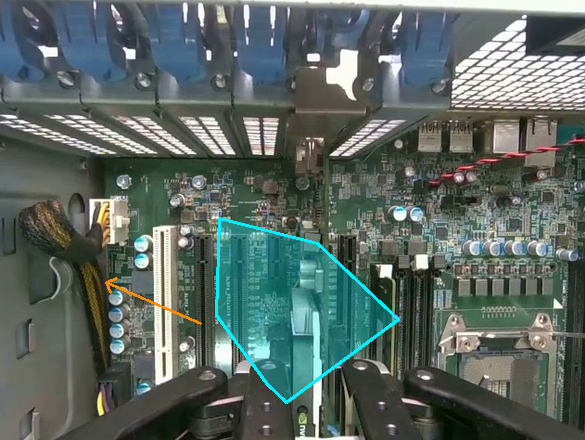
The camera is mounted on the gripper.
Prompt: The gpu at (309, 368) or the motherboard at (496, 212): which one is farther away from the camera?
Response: The motherboard.

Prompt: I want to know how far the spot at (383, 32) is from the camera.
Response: Approximately 0.094 meters.

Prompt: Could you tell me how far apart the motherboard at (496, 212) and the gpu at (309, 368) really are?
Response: Approximately 0.159 meters.

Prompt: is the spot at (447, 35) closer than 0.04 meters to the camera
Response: No.

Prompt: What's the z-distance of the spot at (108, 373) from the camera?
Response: Approximately 0.195 meters.

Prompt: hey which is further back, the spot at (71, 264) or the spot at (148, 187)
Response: The spot at (148, 187).

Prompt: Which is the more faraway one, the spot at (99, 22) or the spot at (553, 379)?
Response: The spot at (553, 379).

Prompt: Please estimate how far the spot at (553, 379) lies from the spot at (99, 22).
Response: Approximately 0.288 meters.

